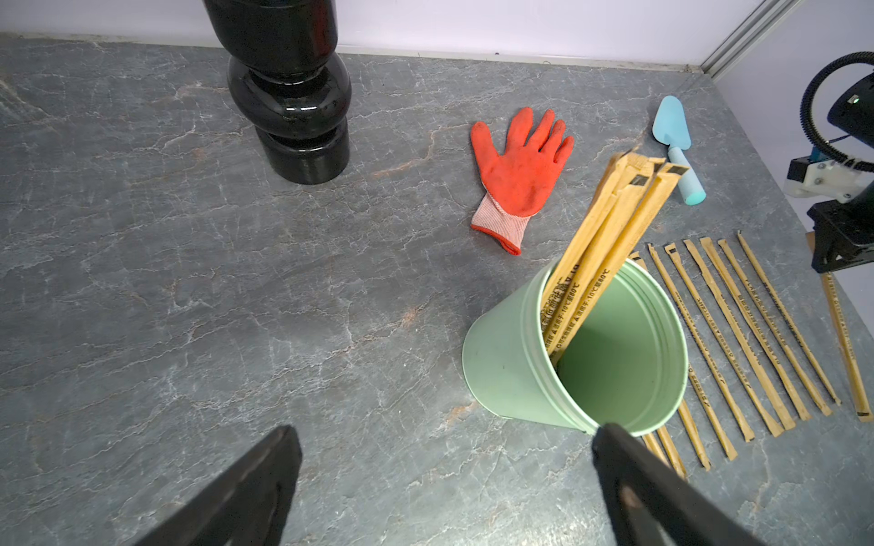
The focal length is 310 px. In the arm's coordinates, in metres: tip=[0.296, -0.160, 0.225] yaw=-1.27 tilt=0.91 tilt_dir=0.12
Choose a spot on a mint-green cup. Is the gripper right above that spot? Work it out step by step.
Mint-green cup: at (623, 365)
Where the gripper would land: (389, 425)
Gap right in the picture ≈ 0.166 m
Gap up in the picture ≈ 0.040 m
Picture right, in the arm's axes = (cos(yaw), sin(yaw)) = (cos(-1.27), sin(-1.27)) = (0.296, -0.955)
Picture up, in the arm's axes = (-sin(yaw), cos(yaw)) = (0.955, 0.296)
Move = gap right * picture right + gap up * picture up = 0.166 * (0.296, -0.955) + 0.040 * (0.955, 0.296) = (0.087, -0.147) m
Target = tip + move = (0.296, -0.160) + (0.087, -0.147) = (0.383, -0.307) m
Length of the move = sqrt(0.087^2 + (-0.147)^2) = 0.171 m
Lined up (within 0.02 m)? 0.171 >= 0.02, so no
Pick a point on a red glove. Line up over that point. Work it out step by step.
Red glove: at (517, 175)
Where the gripper would land: (389, 425)
Gap right in the picture ≈ 0.148 m
Gap up in the picture ≈ 0.277 m
Picture right, in the arm's axes = (cos(yaw), sin(yaw)) = (cos(-1.27), sin(-1.27)) = (0.296, -0.955)
Picture up, in the arm's axes = (-sin(yaw), cos(yaw)) = (0.955, 0.296)
Move = gap right * picture right + gap up * picture up = 0.148 * (0.296, -0.955) + 0.277 * (0.955, 0.296) = (0.308, -0.059) m
Target = tip + move = (0.296, -0.160) + (0.308, -0.059) = (0.604, -0.219) m
Length of the move = sqrt(0.308^2 + (-0.059)^2) = 0.314 m
Already lined up (within 0.02 m)? 0.314 >= 0.02, so no
